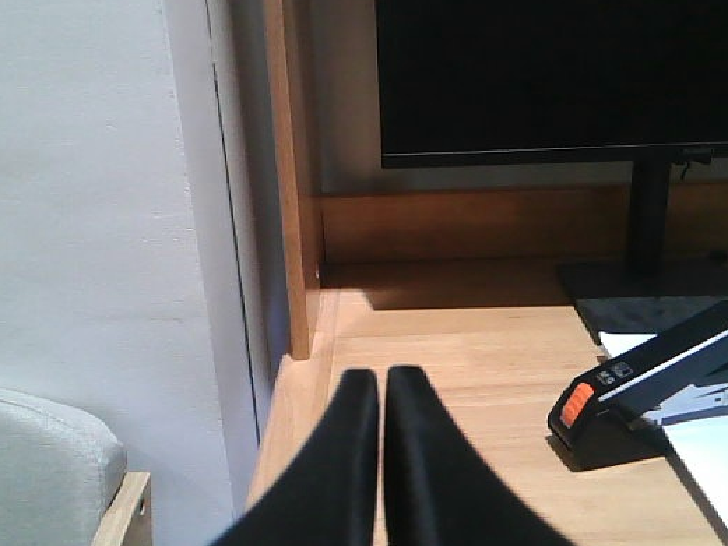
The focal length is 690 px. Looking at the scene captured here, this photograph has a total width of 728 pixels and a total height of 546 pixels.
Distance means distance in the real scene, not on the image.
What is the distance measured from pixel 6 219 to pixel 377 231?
375 mm

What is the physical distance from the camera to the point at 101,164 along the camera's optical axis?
527 mm

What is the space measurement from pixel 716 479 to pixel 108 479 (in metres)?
0.44

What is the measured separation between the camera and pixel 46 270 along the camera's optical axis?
564 mm

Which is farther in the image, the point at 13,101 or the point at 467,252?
the point at 467,252

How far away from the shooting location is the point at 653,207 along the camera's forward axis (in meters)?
0.68

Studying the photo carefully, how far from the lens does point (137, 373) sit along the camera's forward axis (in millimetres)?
599

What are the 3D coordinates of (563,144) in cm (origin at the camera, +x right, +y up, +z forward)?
(16.6, 10.7, 56.6)

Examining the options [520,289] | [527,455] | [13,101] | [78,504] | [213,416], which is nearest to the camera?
[527,455]

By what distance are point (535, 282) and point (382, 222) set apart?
18.2cm

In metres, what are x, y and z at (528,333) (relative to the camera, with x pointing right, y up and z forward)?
(0.149, -0.054, 0.620)

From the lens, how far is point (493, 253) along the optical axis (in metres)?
0.79

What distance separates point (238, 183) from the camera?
2.192 feet

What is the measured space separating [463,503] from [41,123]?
20.65 inches

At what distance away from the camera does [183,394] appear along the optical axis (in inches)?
23.85

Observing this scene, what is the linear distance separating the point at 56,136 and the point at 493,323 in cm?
40.0

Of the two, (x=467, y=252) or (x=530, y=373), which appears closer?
(x=530, y=373)

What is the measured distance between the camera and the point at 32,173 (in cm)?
53.2

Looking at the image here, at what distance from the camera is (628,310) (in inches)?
24.99

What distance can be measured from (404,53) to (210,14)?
0.18 metres

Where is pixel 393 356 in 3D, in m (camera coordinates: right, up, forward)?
(0.025, -0.072, 0.595)

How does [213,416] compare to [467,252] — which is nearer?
[213,416]

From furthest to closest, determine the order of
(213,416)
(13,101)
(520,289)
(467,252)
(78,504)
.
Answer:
1. (467,252)
2. (520,289)
3. (213,416)
4. (78,504)
5. (13,101)
